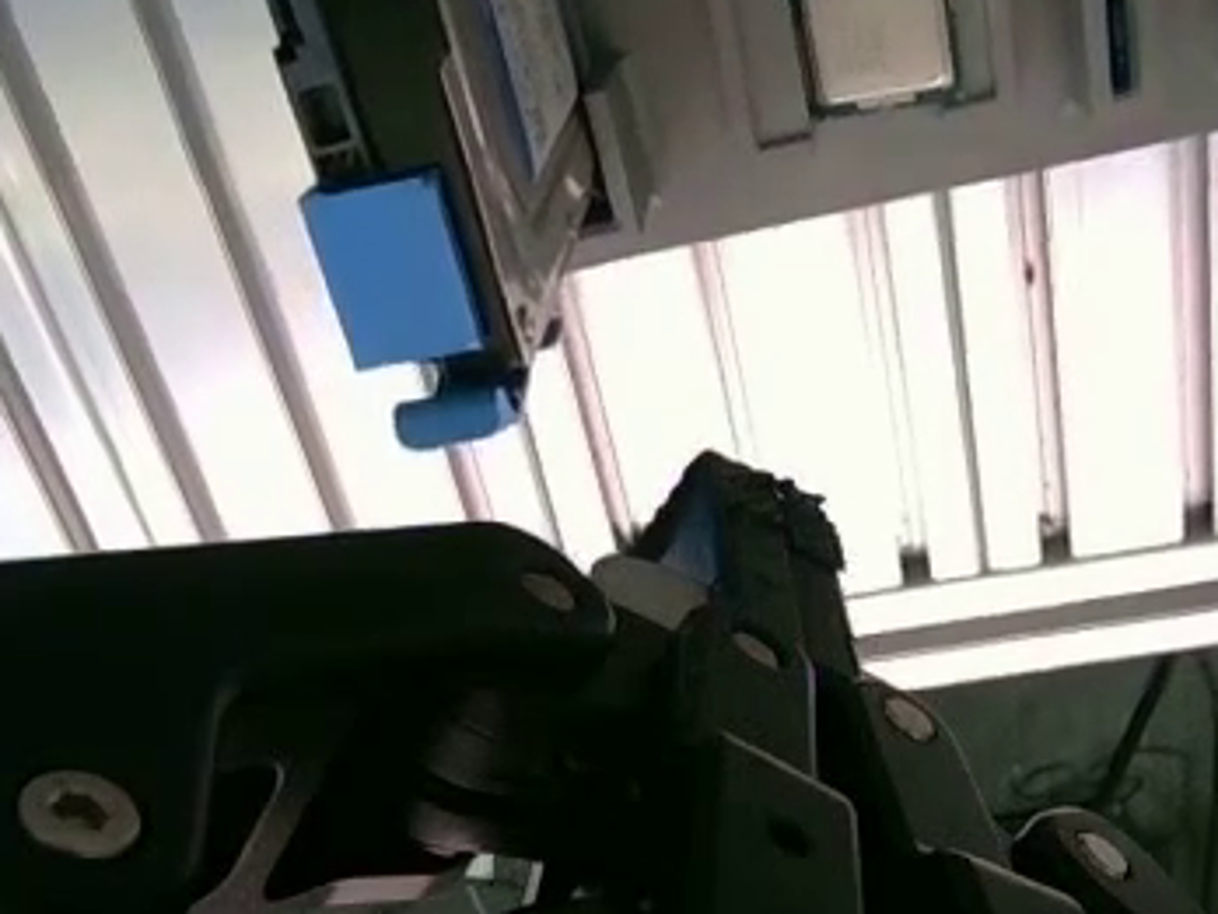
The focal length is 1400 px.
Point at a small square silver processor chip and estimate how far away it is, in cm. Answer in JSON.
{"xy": [876, 5], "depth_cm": 30.9}
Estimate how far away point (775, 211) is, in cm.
34.3
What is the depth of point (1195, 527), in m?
0.40
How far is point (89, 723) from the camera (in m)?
0.08
